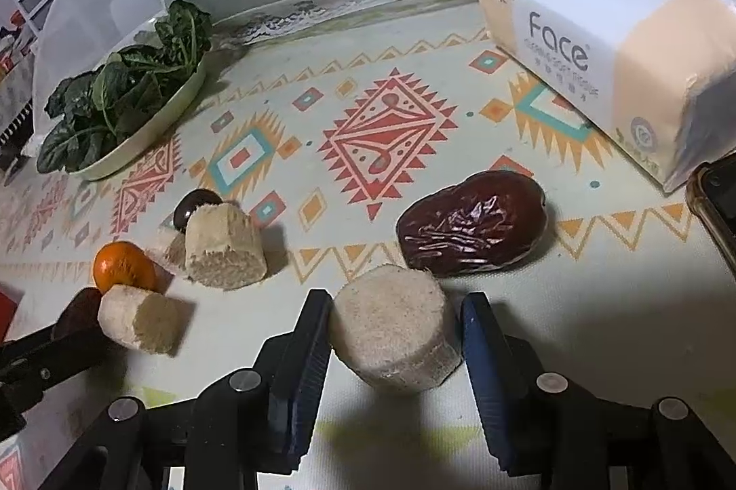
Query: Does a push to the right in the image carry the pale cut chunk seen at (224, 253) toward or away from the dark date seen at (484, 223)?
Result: Toward.
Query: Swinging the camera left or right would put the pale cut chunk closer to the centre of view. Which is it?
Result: Left.
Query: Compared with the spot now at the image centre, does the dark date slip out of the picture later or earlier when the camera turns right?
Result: Later.
